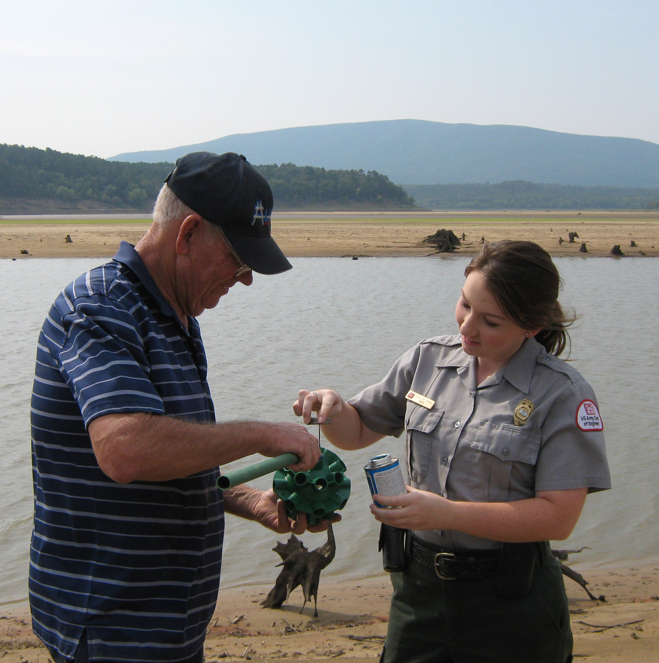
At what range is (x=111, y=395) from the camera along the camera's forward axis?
1724mm

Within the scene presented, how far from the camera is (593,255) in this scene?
27.8 metres

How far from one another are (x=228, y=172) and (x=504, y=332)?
105 centimetres

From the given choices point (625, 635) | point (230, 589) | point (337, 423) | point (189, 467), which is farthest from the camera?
point (230, 589)

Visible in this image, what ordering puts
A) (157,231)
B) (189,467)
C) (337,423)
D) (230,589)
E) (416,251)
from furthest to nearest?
(416,251)
(230,589)
(337,423)
(157,231)
(189,467)

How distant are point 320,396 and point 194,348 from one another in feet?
1.79

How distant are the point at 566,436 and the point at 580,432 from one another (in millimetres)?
43

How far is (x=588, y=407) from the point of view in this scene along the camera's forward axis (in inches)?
87.9

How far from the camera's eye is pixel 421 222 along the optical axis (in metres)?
57.9

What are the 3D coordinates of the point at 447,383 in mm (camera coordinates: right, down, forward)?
(423, 187, 2510)

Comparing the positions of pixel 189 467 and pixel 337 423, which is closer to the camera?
pixel 189 467

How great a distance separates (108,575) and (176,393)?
518 millimetres

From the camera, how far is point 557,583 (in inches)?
91.1

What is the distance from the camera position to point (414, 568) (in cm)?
239

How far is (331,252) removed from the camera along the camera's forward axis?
2972 cm

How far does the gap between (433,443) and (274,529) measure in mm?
665

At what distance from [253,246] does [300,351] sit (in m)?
9.07

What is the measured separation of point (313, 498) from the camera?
2.42 metres

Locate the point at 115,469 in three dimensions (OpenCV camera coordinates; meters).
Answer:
(-0.52, 0.34, 1.71)

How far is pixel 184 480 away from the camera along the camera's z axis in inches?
80.8

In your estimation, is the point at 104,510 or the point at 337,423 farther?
the point at 337,423

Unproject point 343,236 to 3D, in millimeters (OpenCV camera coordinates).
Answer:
(736, -5070, 37625)
